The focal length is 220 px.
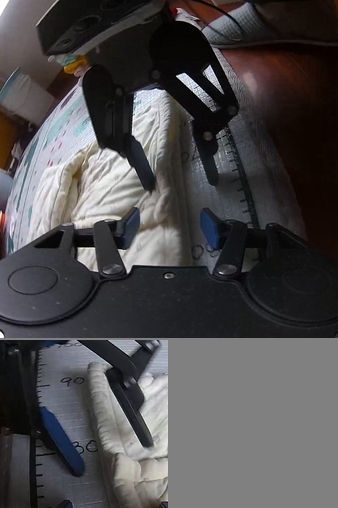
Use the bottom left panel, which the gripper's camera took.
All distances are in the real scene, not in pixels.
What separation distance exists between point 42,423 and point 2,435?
0.09m

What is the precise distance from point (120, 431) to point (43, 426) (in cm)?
7.6

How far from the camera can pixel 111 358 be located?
0.12 meters

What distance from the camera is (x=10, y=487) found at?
176mm

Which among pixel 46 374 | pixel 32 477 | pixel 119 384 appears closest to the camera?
pixel 119 384

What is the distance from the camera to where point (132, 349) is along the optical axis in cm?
33.4

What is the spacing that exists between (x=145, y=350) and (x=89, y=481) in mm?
109

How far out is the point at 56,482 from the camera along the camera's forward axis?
0.18 m

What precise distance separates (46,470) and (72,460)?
0.03m

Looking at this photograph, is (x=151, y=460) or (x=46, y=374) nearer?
(x=151, y=460)

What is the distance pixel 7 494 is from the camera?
6.77 inches

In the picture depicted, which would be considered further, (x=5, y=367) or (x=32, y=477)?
(x=32, y=477)

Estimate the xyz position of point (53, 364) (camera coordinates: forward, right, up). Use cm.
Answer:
(30.3, -4.3, 8.2)

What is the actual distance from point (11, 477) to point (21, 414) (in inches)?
2.56

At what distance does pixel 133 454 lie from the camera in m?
0.18

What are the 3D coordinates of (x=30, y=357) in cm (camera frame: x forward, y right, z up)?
(13.7, -3.4, 4.3)

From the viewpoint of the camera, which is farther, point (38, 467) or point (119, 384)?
point (38, 467)

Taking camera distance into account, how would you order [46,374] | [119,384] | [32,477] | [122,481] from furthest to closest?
[46,374]
[32,477]
[122,481]
[119,384]

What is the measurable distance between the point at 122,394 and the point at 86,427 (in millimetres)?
97

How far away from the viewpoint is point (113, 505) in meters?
0.16

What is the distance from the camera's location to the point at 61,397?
0.25 meters

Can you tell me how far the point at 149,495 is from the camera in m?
0.15

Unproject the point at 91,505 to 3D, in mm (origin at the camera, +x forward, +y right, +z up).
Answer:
(163, 5, -61)
